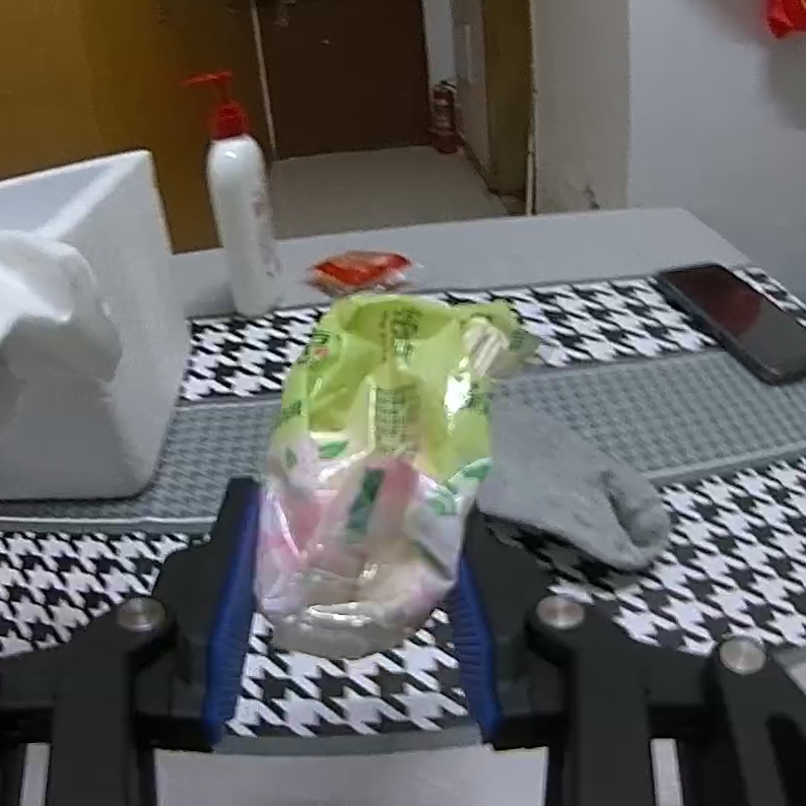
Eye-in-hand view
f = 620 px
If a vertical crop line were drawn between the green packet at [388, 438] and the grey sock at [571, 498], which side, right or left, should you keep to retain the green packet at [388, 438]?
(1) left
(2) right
1
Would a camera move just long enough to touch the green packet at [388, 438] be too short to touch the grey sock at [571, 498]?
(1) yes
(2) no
1
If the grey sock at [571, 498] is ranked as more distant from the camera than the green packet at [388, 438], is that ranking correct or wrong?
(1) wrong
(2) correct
2
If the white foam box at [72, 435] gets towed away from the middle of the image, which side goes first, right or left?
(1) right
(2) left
2
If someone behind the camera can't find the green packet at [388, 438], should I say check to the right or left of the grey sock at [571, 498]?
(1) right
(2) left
2
